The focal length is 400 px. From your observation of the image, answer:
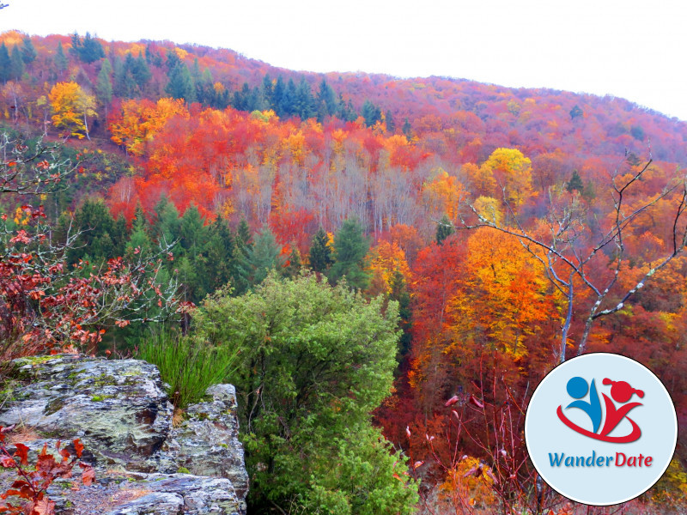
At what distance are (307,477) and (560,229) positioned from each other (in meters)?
8.85

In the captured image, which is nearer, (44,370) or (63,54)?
(44,370)

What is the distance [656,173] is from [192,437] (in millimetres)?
49831

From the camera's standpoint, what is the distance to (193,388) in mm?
4684

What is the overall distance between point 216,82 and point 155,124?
826 inches

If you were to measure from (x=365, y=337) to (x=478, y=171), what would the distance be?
44.8 metres

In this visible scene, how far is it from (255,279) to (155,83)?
58.7 m

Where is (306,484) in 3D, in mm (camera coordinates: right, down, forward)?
(-895, 5442, 9586)

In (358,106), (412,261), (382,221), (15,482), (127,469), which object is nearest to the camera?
(15,482)

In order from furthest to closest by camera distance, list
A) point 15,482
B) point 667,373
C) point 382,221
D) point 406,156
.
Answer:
point 406,156, point 382,221, point 667,373, point 15,482

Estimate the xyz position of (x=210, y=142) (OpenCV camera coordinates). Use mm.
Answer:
(-17328, -15085, 52250)

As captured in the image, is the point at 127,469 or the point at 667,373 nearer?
the point at 127,469

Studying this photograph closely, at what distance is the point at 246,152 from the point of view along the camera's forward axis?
51.8 metres

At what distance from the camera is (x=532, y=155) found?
58.4 meters

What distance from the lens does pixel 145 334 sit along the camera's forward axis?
499cm

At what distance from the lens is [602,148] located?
59.2 meters

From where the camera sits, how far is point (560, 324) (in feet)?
66.2

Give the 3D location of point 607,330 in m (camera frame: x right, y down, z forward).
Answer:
(12.90, 3.55, 19.55)

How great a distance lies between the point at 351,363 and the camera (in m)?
11.0

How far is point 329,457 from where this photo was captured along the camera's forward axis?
9969mm

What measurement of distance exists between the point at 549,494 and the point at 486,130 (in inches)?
2961

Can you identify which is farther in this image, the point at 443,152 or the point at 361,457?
the point at 443,152

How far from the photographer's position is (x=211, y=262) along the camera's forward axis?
2605cm
